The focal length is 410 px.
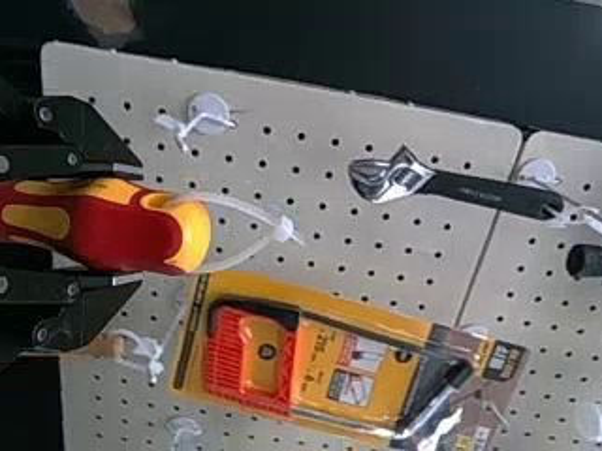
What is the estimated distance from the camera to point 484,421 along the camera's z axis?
39.9 cm

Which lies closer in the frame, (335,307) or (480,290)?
(335,307)

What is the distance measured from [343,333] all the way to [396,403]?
80 millimetres

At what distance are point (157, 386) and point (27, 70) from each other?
0.330 meters

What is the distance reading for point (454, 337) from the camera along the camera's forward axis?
1.063 ft

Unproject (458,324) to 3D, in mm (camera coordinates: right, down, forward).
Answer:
(158, 100, 407)

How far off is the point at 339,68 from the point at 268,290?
0.196 m

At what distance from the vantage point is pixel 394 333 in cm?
32.3

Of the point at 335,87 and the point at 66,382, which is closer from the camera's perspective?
the point at 335,87

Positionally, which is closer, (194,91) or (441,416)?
(194,91)

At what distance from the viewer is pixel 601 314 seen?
397 mm

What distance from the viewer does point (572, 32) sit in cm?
32.9

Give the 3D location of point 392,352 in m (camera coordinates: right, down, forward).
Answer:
(0.074, 0.103, 0.328)

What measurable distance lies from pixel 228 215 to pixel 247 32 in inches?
6.13

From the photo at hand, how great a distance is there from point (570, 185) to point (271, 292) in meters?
0.275

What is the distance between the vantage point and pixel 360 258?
38.1 cm

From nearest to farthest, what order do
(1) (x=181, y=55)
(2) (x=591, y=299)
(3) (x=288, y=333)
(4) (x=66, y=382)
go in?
1. (3) (x=288, y=333)
2. (1) (x=181, y=55)
3. (2) (x=591, y=299)
4. (4) (x=66, y=382)

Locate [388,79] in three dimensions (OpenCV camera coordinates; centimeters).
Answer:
(7.5, -12.5, 34.7)

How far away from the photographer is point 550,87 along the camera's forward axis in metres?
0.344

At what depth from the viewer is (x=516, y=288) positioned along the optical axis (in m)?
0.389

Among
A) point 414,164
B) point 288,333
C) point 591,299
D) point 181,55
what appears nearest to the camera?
point 414,164

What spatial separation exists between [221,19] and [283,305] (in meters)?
0.239

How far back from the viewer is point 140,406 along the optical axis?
0.452 metres
